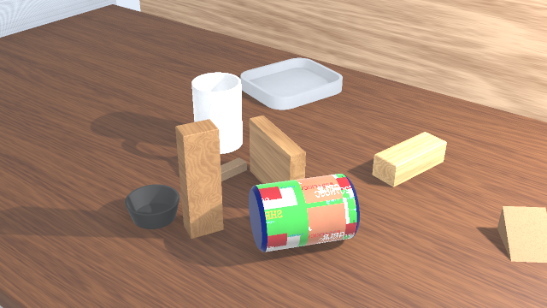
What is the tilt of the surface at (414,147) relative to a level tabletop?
0°
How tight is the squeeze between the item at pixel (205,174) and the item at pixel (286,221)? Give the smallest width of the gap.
1.2 in
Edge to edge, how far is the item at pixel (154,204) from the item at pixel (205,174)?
0.4 in
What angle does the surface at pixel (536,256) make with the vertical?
61°
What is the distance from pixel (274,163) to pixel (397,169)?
6.3 in
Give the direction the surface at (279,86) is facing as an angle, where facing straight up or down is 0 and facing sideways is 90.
0°
